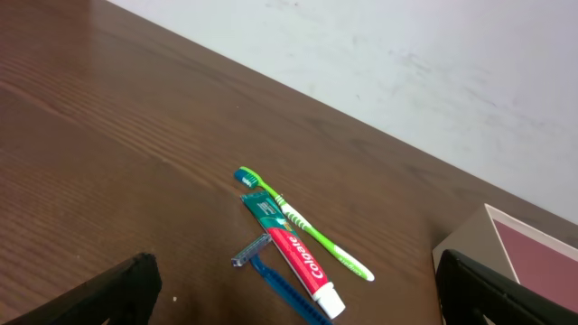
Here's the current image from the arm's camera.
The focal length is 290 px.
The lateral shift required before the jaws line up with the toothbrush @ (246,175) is 5.1 cm to the left.
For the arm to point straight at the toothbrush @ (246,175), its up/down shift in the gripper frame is 8.7 cm down.
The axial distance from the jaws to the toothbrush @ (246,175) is 22.2 cm.
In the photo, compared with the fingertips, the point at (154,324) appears lower.
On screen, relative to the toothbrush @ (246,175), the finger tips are lower.
